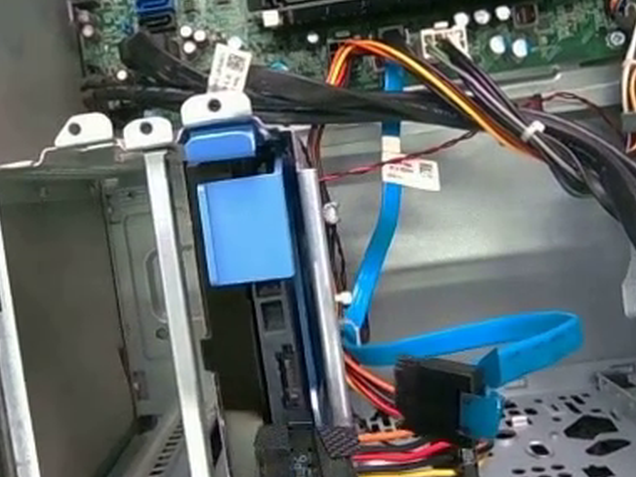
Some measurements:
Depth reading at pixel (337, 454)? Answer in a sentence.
Looking through the camera, pixel (337, 454) is about 15.0 cm away.
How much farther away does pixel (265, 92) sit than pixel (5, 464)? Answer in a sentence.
Compared with pixel (5, 464), pixel (265, 92) is farther from the lens by 7.6 cm.
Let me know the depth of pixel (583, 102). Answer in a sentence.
From where the picture was taken, pixel (583, 102) is about 30.6 cm away.
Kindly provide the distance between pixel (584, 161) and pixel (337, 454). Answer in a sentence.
The vector from pixel (584, 161) to pixel (337, 454) has a length of 15.4 cm.
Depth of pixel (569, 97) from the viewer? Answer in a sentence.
In camera coordinates, pixel (569, 97) has a depth of 30.5 cm.
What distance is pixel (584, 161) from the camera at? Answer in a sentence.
In this image, the depth of pixel (584, 161) is roughly 24.7 cm.
